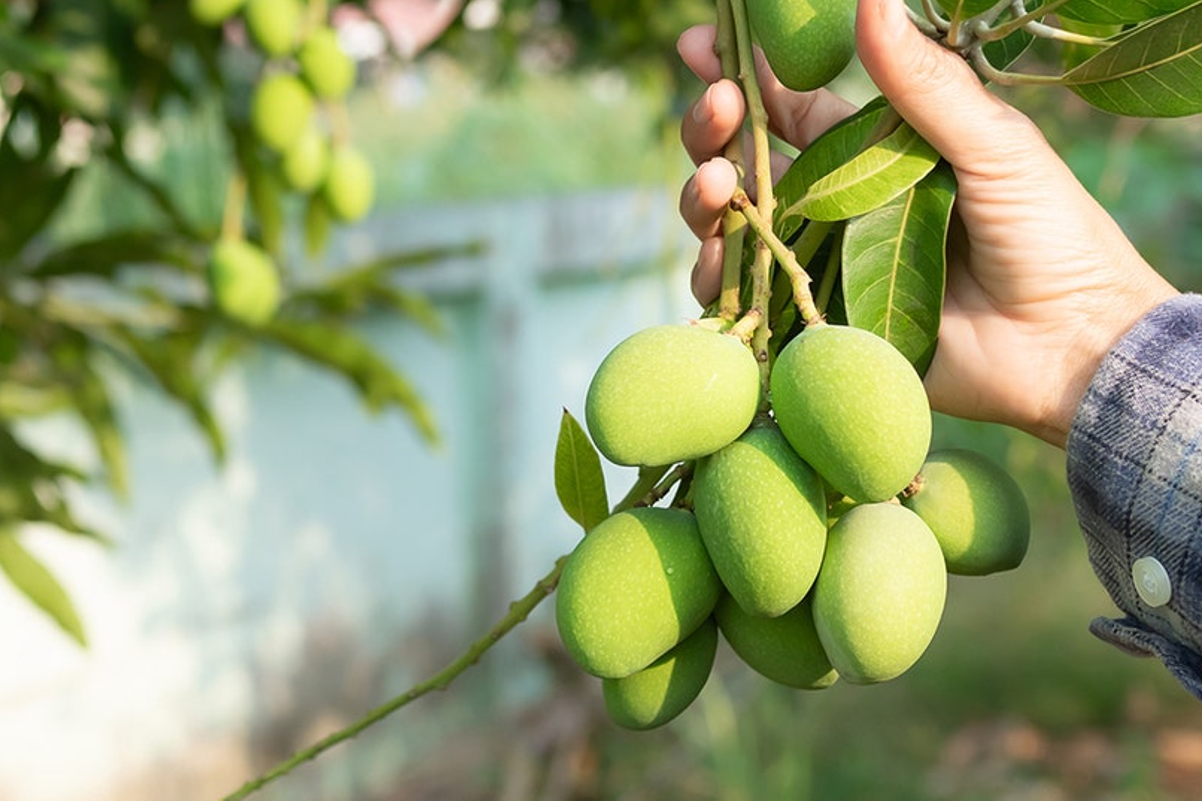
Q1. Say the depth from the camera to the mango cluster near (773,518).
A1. 65.2cm

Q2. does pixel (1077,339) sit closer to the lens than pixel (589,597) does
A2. no

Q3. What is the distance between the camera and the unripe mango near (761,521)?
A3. 65.1cm

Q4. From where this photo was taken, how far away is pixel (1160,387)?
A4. 77.2cm

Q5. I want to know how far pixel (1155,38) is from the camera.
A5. 67.4cm

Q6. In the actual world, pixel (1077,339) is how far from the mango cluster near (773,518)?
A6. 23.1cm

